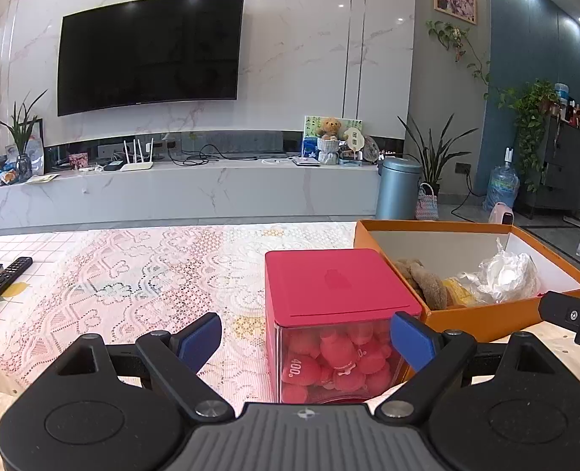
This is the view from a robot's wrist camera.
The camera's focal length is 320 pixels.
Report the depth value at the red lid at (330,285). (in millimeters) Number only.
254
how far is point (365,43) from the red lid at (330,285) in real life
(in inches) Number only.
77
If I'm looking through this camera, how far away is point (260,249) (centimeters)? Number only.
56
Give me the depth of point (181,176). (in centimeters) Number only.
166
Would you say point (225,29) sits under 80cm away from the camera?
No
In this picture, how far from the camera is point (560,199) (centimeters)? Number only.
204
